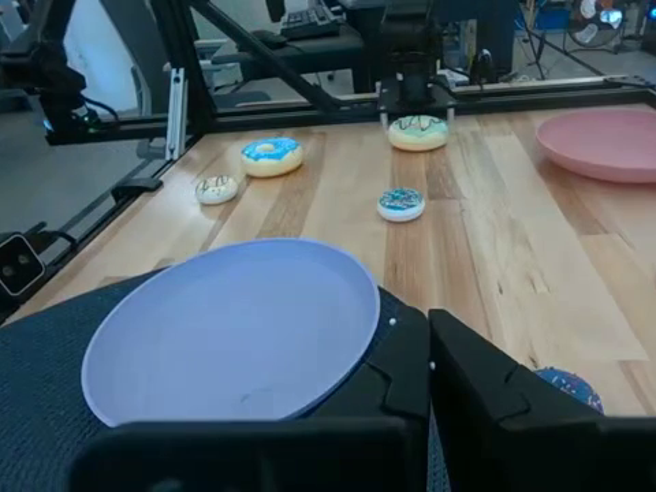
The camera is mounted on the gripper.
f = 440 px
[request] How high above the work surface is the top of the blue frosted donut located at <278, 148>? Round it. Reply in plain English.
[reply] It reaches 3 centimetres.
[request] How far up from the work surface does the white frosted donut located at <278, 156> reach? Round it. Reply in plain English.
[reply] Its top is 3 centimetres up.
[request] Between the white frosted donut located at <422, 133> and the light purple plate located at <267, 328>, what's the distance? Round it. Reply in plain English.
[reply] Around 38 centimetres, point to point.
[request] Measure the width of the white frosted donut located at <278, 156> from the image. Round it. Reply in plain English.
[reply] The white frosted donut located at <278, 156>: about 7 centimetres.
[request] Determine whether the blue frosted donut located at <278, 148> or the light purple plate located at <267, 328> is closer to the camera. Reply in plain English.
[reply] It's the light purple plate.
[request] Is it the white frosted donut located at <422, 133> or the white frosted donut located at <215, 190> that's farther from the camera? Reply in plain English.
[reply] The white frosted donut located at <422, 133> is the more distant one.
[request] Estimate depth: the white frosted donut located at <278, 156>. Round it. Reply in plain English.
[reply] The camera is 56 centimetres from the white frosted donut located at <278, 156>.
